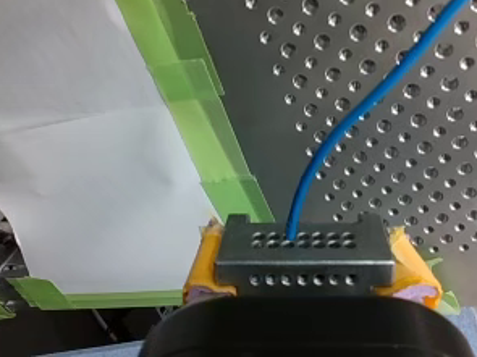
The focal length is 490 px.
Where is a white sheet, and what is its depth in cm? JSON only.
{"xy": [54, 131], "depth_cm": 37.0}
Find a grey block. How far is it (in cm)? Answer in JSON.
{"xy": [306, 249], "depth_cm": 12.1}
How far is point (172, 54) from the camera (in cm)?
29.2
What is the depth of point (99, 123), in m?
0.348
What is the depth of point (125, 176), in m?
0.378
